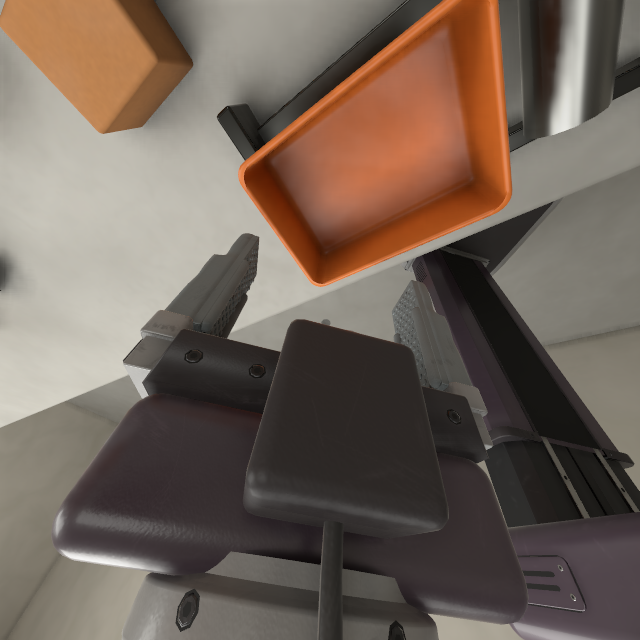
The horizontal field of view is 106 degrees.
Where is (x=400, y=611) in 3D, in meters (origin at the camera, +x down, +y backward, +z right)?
(0.050, -0.041, 0.014)

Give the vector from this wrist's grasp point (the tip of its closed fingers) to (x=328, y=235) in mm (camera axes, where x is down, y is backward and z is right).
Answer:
(-50, -66, 0)

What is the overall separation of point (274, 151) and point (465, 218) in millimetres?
142

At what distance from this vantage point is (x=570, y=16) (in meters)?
0.130

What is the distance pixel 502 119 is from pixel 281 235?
0.134m

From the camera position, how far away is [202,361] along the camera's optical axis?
67 mm

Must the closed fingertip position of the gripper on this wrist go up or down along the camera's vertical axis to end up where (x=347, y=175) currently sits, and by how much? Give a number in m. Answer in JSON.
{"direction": "up", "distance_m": 0.084}

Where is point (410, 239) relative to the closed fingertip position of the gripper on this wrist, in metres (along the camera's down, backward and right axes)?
(-0.030, -0.017, 0.057)

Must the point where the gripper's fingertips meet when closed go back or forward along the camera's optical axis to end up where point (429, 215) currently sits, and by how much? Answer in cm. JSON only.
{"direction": "forward", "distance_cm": 2.5}

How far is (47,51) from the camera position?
180 millimetres

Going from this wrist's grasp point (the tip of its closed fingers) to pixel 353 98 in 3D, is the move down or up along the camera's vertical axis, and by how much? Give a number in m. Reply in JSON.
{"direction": "up", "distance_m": 0.116}

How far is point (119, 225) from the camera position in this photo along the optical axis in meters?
0.339

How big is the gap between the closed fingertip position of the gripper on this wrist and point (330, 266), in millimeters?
58

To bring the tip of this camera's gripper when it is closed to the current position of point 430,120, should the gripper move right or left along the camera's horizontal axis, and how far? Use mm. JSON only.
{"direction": "right", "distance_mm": 66}

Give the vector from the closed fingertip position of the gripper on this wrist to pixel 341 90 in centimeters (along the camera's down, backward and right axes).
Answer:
(-8.4, 3.8, 0.3)

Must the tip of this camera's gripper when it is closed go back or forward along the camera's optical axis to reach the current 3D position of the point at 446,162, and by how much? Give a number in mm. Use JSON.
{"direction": "forward", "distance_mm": 19}

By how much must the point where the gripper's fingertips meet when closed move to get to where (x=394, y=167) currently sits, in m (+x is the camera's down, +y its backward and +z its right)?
(-0.086, -0.024, 0.048)

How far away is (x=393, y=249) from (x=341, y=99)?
0.101 metres

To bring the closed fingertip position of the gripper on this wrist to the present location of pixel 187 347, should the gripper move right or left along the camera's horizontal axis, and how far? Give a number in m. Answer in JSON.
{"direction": "left", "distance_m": 0.045}

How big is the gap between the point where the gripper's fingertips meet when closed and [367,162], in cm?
9.7
